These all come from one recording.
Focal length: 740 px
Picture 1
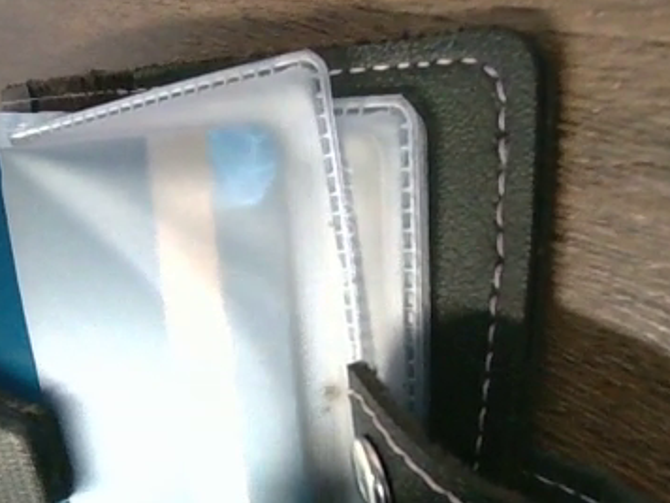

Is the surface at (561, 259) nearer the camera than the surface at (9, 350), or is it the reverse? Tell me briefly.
The surface at (561, 259) is in front.
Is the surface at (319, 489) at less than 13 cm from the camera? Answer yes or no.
Yes.
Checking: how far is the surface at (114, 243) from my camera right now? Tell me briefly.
The surface at (114, 243) sits about 9.6 cm away.
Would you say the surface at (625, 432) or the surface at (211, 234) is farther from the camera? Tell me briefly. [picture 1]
The more distant is the surface at (211, 234).
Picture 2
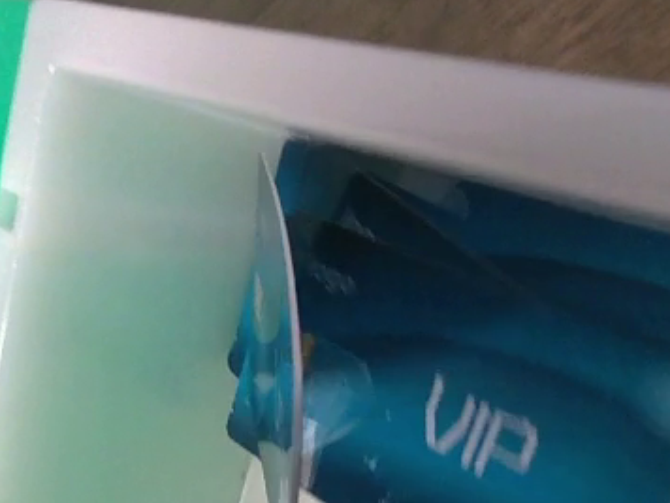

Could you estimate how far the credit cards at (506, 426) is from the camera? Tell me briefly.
The camera is 11.0 cm from the credit cards at (506, 426).
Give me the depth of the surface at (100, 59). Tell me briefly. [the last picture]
Roughly 10.9 cm.
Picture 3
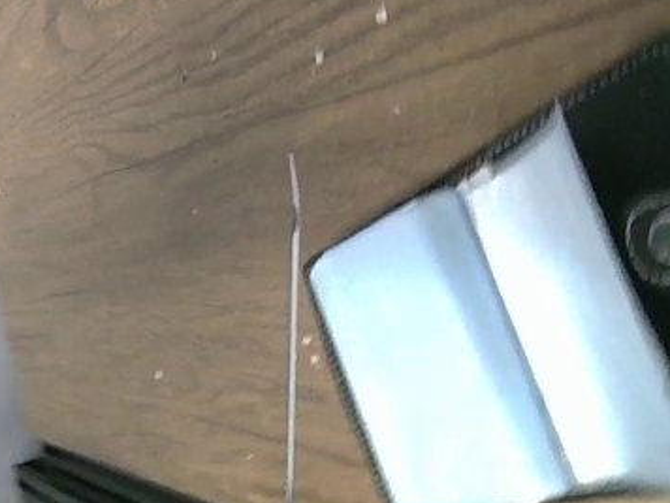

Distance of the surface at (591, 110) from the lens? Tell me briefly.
Roughly 19.5 cm.
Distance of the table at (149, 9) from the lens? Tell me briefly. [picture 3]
35.4 cm or so.
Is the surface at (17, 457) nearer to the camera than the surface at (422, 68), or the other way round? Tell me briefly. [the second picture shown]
Should be the surface at (422, 68).
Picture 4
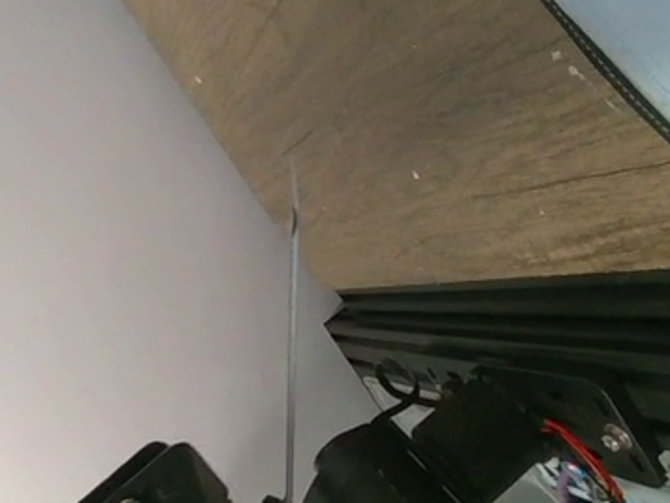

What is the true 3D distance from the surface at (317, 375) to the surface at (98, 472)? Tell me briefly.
approx 22.7 cm
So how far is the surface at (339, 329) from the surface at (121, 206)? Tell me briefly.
Around 23.2 cm, point to point.
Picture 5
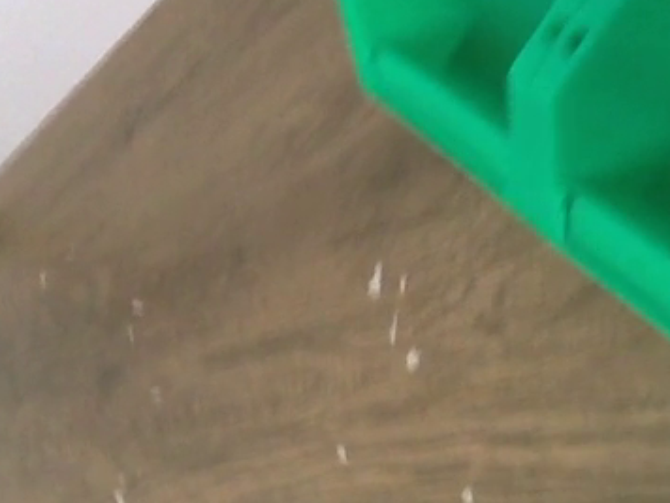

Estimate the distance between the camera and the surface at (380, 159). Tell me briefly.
Maybe 37.6 cm.
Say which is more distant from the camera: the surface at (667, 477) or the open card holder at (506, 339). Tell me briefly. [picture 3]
the open card holder at (506, 339)
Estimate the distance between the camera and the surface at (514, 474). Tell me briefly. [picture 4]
It's roughly 41.8 cm from the lens.
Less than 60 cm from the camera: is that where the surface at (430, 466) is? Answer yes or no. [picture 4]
Yes.
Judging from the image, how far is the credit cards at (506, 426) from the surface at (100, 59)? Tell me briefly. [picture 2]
Looks like 8.1 cm.
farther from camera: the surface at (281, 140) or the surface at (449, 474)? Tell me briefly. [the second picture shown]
That's the surface at (281, 140).
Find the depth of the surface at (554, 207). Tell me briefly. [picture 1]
Estimated at 7.2 cm.
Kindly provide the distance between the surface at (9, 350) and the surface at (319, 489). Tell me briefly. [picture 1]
Just about 5.1 cm.
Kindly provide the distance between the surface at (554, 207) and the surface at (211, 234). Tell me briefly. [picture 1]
Somewhere around 4.0 cm.
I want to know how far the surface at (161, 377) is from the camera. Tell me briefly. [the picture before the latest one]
Around 66.8 cm.
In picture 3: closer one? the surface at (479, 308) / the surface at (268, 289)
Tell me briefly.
Pretty sure it's the surface at (479, 308).
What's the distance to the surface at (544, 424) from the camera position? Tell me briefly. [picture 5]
It's 28.7 cm away.
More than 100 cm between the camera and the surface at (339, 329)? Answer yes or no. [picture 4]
No.
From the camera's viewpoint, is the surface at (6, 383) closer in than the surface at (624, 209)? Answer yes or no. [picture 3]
No.
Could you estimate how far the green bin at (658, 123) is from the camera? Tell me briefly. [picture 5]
Roughly 25.1 cm.
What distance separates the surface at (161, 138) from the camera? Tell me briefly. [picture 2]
Roughly 13.3 cm.
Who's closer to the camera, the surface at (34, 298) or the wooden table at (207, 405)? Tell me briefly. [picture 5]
The nearer one is the wooden table at (207, 405).
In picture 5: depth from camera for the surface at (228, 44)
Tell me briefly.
49.6 cm from the camera.
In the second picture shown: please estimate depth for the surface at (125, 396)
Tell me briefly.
Close to 14.7 cm.
